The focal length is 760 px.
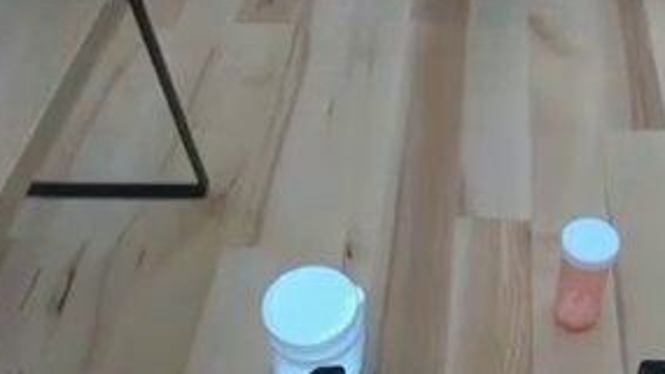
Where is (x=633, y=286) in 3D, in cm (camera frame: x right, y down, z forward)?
(16.1, 5.3, 38.6)

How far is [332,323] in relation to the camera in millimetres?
294

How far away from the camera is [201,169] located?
0.46 meters

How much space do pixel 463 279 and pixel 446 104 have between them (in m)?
0.15

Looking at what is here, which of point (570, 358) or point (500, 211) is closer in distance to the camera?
point (570, 358)

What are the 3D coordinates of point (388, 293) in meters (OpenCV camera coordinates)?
(0.031, 0.057, 0.402)

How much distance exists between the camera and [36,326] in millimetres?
416

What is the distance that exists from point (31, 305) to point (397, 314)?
200mm

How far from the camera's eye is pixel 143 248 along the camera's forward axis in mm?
446

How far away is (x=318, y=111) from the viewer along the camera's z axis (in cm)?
51.3

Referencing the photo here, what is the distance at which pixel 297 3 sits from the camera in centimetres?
60.5

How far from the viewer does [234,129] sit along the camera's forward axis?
0.51 meters

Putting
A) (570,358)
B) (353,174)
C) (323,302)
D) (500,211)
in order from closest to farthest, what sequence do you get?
(323,302) → (570,358) → (500,211) → (353,174)

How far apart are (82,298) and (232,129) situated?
0.15 m

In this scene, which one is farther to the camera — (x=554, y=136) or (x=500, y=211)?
(x=554, y=136)

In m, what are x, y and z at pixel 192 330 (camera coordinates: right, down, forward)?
(-0.072, 0.076, 0.401)

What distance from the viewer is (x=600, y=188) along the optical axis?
43.7cm

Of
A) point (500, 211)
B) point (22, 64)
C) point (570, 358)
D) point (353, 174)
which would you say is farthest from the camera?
point (353, 174)

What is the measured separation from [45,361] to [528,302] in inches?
9.93

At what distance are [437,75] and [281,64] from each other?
0.367ft

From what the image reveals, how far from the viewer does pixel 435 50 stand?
54.7cm

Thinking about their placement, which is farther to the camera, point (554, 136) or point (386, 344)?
point (554, 136)

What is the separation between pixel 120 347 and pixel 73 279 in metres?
0.06
